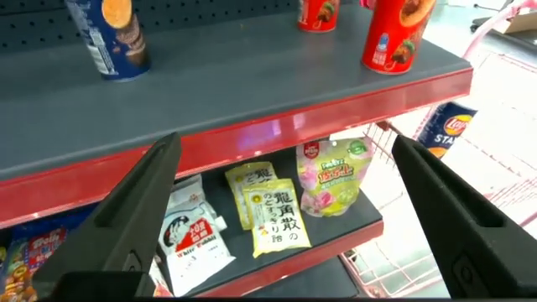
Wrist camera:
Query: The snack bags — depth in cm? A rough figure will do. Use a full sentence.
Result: The depth of the snack bags is 68 cm.
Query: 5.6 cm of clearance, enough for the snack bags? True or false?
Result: false
